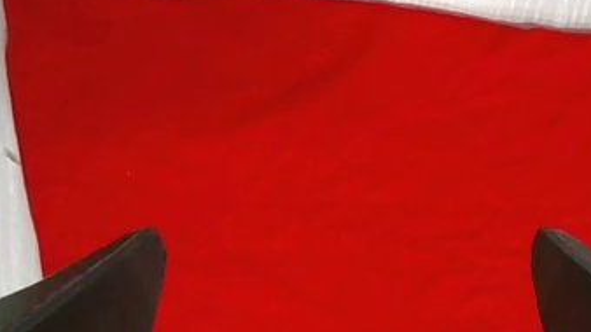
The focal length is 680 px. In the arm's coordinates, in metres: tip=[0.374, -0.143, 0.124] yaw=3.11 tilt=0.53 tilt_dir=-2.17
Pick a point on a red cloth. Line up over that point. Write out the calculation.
Red cloth: at (345, 168)
Spot straight below the gripper: (258, 93)
Error right in the picture ≈ 0.032 m
Error up in the picture ≈ -0.034 m
Picture right, in the arm's axes = (cos(yaw), sin(yaw)) = (cos(3.11), sin(3.11)) = (-1.000, 0.032)
Picture up, in the arm's axes = (-sin(yaw), cos(yaw)) = (-0.032, -1.000)
Move = error right × picture right + error up × picture up = 0.032 × (-1.000, 0.032) + (-0.034) × (-0.032, -1.000) = (-0.031, 0.035) m
Goal = tip + move = (0.374, -0.143) + (-0.031, 0.035) = (0.343, -0.108) m
Distance to move = √((-0.031)² + 0.035²) = 0.047 m
Lined up already (within 0.02 m)? 0.047 ≥ 0.02, so no
